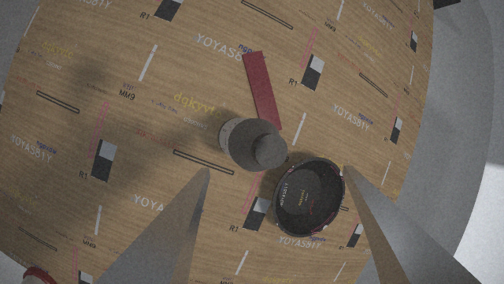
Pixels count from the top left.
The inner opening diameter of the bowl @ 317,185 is 5 inches.
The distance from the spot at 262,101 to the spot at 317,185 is 7 inches.
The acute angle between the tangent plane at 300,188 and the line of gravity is 90°.
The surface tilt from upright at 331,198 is 32°.
